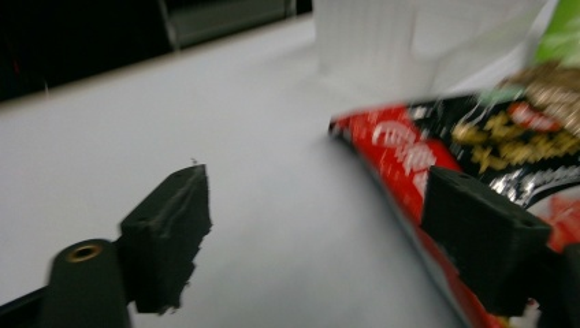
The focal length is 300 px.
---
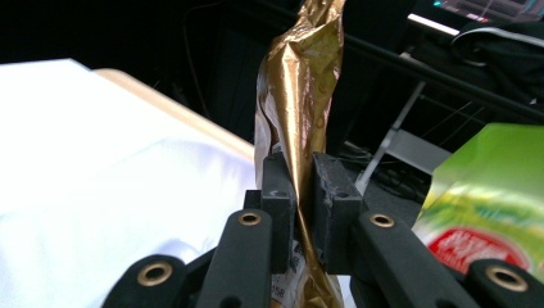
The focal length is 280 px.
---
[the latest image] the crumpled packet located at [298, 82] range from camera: 9.4 centimetres
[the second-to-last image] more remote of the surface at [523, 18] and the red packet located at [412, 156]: the surface at [523, 18]
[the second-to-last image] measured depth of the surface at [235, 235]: 19.2 centimetres
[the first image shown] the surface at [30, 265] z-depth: 18.5 centimetres
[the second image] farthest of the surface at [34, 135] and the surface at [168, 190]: the surface at [34, 135]
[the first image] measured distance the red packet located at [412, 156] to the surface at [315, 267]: 9.5 centimetres
